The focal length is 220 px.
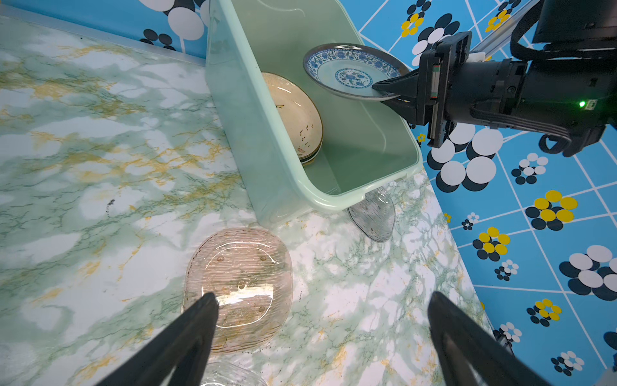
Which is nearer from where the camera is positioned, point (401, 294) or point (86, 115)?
point (86, 115)

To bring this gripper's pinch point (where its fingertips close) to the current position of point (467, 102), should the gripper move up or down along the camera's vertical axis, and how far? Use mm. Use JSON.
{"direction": "up", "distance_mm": 122}

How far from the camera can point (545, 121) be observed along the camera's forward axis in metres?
0.180

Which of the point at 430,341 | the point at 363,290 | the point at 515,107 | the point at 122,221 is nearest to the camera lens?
the point at 515,107

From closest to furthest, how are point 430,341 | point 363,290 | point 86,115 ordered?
point 86,115
point 363,290
point 430,341

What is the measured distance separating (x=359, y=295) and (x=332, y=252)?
9.1cm

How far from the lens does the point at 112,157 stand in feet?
0.945

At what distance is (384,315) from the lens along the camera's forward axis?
0.424 metres

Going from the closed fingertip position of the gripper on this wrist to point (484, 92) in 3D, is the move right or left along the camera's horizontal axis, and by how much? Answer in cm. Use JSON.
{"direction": "right", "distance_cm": 15.3}

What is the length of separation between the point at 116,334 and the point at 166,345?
26.4 centimetres

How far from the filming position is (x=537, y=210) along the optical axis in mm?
566

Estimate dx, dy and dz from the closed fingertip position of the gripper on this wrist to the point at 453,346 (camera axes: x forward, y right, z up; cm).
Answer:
(-1.5, 4.9, -0.6)

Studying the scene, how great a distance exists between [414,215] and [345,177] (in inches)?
10.56

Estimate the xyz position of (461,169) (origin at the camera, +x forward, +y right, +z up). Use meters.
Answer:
(0.709, 0.456, 0.029)

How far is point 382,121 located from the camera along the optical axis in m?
0.389

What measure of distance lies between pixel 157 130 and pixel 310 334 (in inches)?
14.99

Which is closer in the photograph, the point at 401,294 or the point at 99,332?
the point at 99,332

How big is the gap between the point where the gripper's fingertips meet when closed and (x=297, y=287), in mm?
289

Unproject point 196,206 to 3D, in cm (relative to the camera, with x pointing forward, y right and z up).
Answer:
(32.1, -18.7, -3.8)

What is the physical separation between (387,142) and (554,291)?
0.590m

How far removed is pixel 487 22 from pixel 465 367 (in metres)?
0.777

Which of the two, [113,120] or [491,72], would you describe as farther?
[113,120]

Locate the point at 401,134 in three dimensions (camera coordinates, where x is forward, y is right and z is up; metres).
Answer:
(0.370, 0.135, 0.071)

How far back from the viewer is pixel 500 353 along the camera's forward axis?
0.063m

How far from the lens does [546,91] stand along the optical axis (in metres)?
0.176

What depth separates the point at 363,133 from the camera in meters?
0.420

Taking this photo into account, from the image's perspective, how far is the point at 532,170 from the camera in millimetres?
575
